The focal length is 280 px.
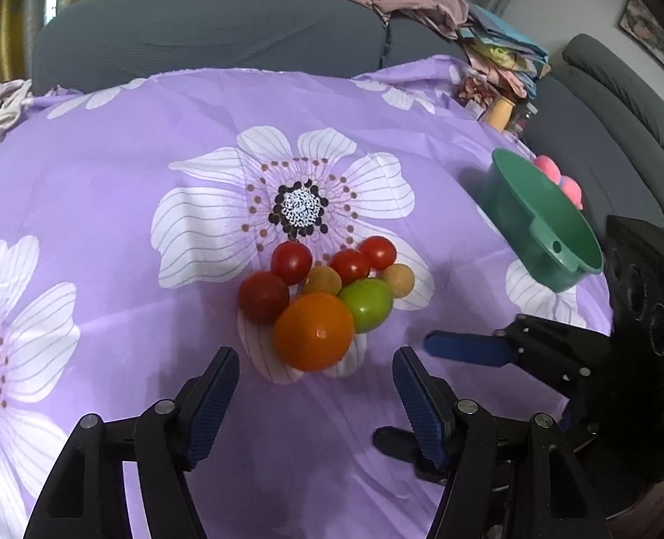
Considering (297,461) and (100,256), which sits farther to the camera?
(100,256)

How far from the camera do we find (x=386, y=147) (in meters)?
0.31

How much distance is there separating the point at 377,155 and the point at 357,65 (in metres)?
0.42

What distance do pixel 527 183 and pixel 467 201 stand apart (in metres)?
0.17

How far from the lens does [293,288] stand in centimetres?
18.7

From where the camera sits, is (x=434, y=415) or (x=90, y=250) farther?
(x=90, y=250)

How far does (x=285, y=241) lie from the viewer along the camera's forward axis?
205 mm

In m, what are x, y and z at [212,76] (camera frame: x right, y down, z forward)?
(-0.187, -0.314, 0.349)

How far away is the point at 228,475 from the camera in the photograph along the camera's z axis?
0.328ft

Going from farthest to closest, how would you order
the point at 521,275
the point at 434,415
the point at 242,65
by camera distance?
the point at 242,65 > the point at 521,275 > the point at 434,415

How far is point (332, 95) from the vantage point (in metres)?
0.39

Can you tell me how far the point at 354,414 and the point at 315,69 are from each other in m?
0.60

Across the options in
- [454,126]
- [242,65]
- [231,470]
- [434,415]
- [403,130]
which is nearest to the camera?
[434,415]

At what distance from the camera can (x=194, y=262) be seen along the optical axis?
14.8 centimetres

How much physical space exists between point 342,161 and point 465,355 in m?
0.19

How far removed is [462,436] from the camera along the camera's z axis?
6.5 centimetres

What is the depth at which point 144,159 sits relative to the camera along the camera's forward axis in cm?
20.8

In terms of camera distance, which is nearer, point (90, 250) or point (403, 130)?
point (90, 250)

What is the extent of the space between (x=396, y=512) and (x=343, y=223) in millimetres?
207

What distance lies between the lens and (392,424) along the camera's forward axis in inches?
5.99

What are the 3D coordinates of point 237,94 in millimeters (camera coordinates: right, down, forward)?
(-128, -244, 321)

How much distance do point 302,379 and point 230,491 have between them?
0.255 ft

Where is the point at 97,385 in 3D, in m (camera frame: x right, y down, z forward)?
(-0.128, 0.063, 0.106)
